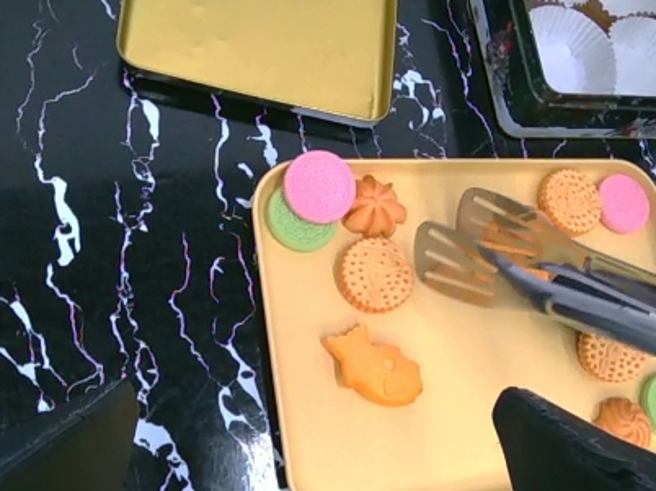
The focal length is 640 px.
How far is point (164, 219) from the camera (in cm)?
37.2
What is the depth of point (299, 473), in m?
0.358
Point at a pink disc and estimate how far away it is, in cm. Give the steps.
Position in the image: (317, 180)
Endpoints: (319, 150), (319, 222)
Size in pixels = 222 - 150 = 72 px
True size ≈ 4.4 cm
Distance = focal length × true size / size in pixels = 640 × 4.4 / 72 = 39.1 cm
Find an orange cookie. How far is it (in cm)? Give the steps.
Position in the image: (376, 276)
Endpoints: (338, 275), (412, 275)
Size in pixels = 412 - 338 = 74 px
True size ≈ 4.7 cm
Distance = focal length × true size / size in pixels = 640 × 4.7 / 74 = 40.6 cm
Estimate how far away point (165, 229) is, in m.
0.371
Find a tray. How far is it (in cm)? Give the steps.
Position in the image: (278, 15)
Endpoints: (119, 26), (395, 26)
Size in pixels = 395 - 119 = 276 px
True size ≈ 18.5 cm
Distance = focal length × true size / size in pixels = 640 × 18.5 / 276 = 42.9 cm
